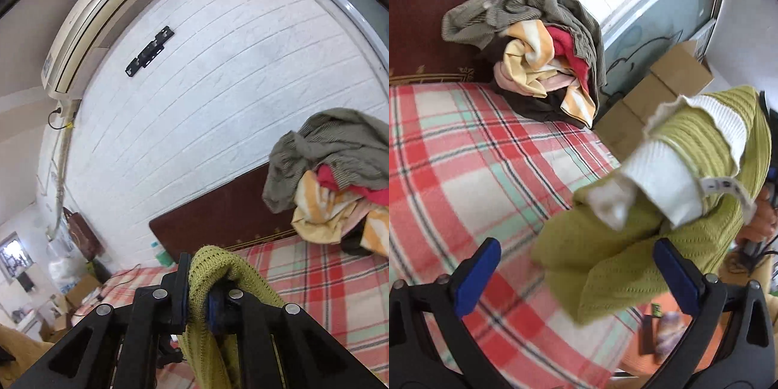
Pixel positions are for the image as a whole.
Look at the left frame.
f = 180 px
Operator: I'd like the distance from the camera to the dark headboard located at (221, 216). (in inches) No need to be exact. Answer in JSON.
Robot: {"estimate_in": 25}
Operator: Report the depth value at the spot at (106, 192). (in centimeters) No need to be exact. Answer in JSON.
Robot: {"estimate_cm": 96}
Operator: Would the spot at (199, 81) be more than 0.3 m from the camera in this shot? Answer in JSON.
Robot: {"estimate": true}
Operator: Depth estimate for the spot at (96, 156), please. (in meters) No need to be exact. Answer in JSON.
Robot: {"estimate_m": 0.88}
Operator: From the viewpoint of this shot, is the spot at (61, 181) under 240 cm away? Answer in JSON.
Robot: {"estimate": true}
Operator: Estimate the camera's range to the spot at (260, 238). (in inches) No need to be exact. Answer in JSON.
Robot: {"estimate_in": 23}
